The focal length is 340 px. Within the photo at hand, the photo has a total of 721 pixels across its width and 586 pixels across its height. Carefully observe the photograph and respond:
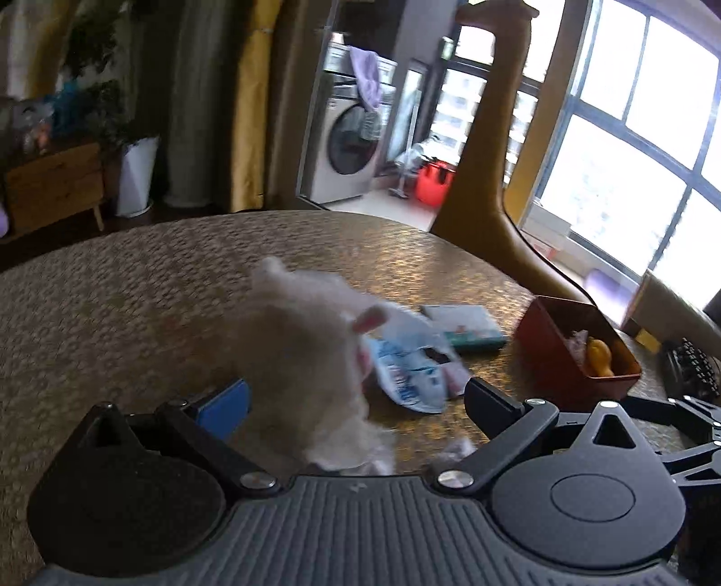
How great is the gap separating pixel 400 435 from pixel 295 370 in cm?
13.3

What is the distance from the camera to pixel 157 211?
1.529m

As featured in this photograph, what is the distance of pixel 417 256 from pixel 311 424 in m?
0.450

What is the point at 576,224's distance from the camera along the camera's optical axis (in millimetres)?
2194

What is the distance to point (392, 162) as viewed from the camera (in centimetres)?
256.4

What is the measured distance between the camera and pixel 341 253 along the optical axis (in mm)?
592

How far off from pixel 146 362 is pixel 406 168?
258.5 centimetres

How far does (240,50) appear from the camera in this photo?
3.777 ft

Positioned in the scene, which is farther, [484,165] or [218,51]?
[218,51]

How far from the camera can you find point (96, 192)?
3.803ft

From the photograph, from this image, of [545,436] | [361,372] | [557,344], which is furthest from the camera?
[557,344]

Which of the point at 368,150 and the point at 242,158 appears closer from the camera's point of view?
the point at 242,158

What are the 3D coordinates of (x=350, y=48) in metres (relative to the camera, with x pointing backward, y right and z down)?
(-1.497, -0.043, -1.396)

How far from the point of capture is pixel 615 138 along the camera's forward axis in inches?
67.39

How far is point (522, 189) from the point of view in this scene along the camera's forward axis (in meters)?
1.019

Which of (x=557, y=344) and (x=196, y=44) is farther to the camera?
(x=196, y=44)

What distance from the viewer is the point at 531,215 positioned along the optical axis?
2.115 m

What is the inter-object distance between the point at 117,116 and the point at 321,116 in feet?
3.508

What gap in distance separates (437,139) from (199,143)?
202.0 centimetres

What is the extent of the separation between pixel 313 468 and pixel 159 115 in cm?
181.3

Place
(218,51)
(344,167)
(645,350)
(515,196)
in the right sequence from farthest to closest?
(344,167), (218,51), (515,196), (645,350)

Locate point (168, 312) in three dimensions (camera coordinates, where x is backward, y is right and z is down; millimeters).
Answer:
(-389, -245, 17)

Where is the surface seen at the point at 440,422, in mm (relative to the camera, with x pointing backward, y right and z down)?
(-349, 92, 136)
